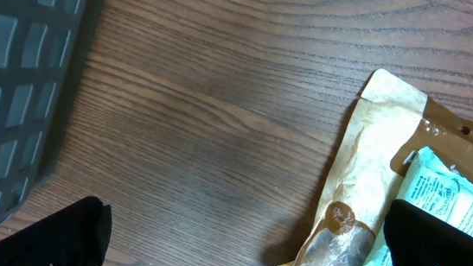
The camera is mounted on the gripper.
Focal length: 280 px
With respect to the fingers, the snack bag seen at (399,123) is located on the right.
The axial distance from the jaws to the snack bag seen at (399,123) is 4.3in.
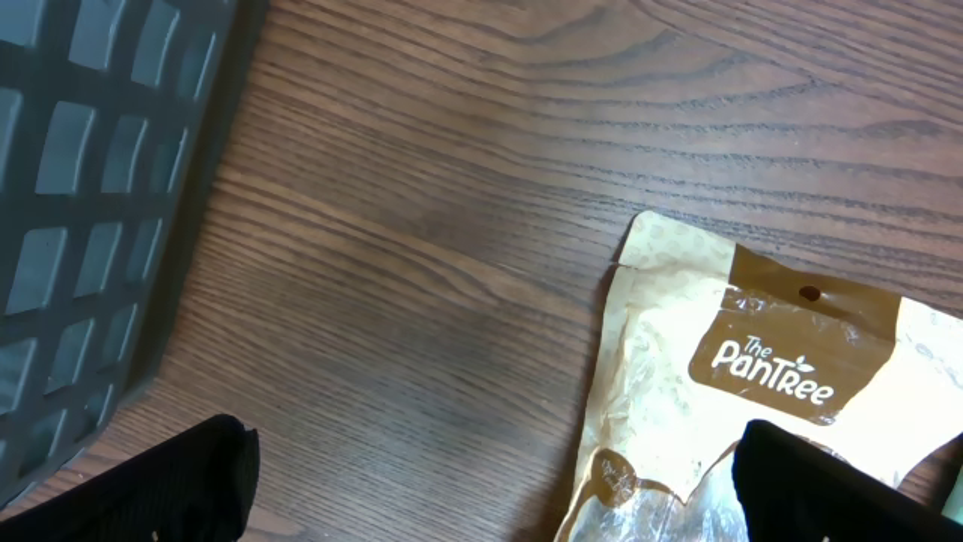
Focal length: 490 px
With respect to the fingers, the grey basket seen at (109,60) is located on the left.
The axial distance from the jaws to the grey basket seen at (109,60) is 3.2in.
